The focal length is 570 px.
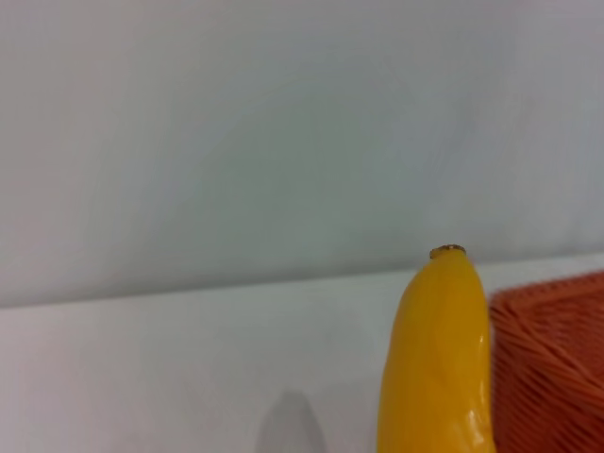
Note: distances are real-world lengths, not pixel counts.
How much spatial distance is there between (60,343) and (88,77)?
15.7 centimetres

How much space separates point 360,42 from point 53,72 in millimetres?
195

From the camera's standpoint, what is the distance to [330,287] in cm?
48.7

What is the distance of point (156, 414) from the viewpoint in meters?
0.32

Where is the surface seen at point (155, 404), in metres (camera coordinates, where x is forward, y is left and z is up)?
(0.326, 0.079, -0.099)

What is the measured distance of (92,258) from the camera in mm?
391

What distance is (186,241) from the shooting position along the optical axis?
419 mm

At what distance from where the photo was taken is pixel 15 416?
0.966 feet

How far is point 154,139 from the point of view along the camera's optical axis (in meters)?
0.36

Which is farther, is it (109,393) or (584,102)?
(584,102)

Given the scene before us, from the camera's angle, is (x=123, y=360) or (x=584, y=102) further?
(x=584, y=102)

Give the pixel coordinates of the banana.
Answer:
(436,359)

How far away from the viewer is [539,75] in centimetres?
48.5

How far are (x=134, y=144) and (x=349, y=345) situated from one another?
0.21 meters

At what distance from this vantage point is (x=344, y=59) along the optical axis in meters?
0.39

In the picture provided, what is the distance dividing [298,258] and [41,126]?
22.4cm

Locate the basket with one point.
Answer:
(557, 359)

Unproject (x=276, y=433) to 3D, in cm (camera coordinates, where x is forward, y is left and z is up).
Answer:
(33.1, 1.1, -11.7)
